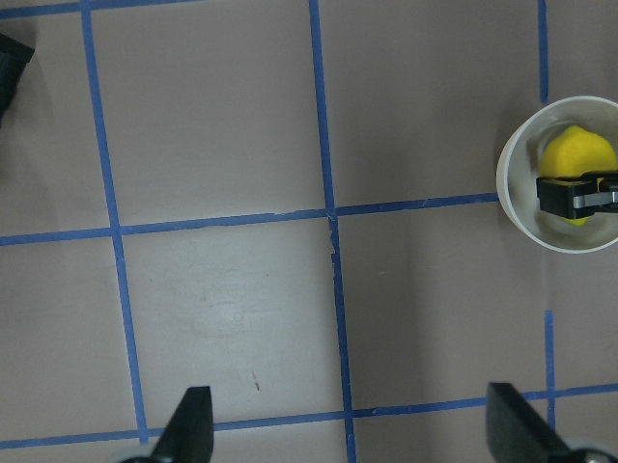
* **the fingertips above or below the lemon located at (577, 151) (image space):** below
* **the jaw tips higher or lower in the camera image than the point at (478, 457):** higher
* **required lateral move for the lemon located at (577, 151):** right
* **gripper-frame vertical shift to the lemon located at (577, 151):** 10.5 cm up
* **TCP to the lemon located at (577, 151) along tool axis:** 29.3 cm
